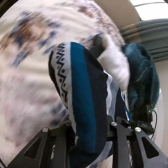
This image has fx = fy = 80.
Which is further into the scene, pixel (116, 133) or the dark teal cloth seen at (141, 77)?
the dark teal cloth seen at (141, 77)
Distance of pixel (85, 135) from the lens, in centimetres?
roughly 5.2 centimetres
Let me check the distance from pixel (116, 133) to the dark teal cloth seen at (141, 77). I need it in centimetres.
roughly 69.3 centimetres
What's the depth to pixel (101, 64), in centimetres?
roughly 25.8 centimetres
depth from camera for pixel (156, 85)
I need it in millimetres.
roughly 573 millimetres
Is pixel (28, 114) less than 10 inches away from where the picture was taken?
yes
